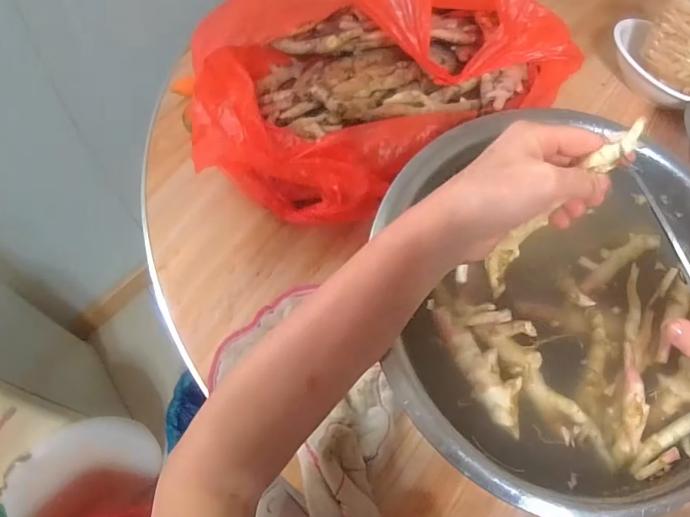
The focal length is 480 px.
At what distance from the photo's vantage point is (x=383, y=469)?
0.37 meters

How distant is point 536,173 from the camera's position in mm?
258

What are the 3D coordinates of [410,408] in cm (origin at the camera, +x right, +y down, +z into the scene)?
(4.1, 9.8, 29.8)

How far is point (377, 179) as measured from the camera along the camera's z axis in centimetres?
42.7

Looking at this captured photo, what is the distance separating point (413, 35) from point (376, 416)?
356 mm

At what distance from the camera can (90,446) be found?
66.3 centimetres

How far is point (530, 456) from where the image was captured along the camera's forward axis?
30.2 cm

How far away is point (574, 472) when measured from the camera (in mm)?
289

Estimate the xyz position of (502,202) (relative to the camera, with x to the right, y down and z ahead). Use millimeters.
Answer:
(90, -34, 263)

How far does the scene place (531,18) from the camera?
413 millimetres

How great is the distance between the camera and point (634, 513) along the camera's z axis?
244 millimetres

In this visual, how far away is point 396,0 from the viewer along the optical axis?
1.359ft

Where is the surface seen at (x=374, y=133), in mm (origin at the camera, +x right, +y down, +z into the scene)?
(23, -114, 425)

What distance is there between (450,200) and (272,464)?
19.6 cm
